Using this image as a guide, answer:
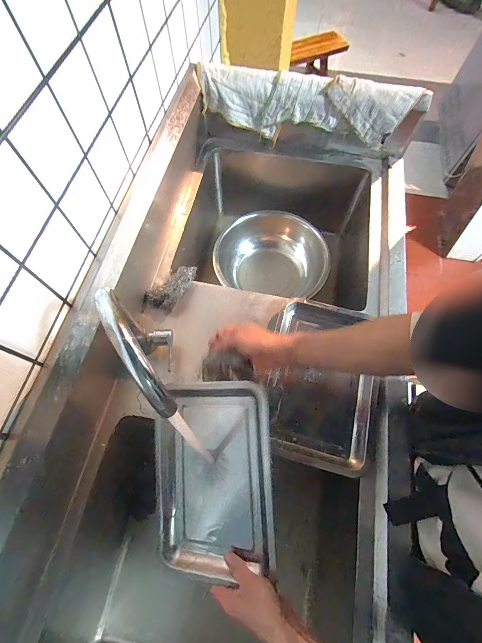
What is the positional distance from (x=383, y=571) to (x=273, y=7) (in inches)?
53.47

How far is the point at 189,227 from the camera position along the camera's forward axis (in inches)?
39.67

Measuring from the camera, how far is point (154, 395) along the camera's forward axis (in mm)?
322

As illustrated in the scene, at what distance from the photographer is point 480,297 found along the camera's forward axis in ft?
5.402

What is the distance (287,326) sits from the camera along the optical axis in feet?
2.133

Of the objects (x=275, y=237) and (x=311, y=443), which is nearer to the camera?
(x=311, y=443)

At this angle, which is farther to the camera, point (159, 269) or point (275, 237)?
point (275, 237)

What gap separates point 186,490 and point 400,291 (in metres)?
0.585

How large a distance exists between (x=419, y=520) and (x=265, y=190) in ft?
3.047

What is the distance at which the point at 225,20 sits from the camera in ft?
2.905

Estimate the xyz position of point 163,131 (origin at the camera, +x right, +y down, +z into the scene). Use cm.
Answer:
(-17.0, -41.5, 65.0)

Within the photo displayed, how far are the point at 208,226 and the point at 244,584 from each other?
0.950 m

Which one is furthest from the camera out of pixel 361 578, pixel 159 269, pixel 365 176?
pixel 365 176

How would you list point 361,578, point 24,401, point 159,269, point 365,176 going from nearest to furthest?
point 24,401 < point 361,578 < point 159,269 < point 365,176

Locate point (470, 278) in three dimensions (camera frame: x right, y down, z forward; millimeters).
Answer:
(1241, -235, 1609)

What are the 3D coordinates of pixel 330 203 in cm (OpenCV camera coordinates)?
(29.3, -38.9, 97.8)

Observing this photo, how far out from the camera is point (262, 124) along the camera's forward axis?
0.795 m

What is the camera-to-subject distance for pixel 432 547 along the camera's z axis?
0.409 m

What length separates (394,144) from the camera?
2.558 ft

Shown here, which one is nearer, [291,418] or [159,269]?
[291,418]

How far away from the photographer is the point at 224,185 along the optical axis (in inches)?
38.60

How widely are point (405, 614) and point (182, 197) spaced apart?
0.911 m

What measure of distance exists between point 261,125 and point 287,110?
77 millimetres
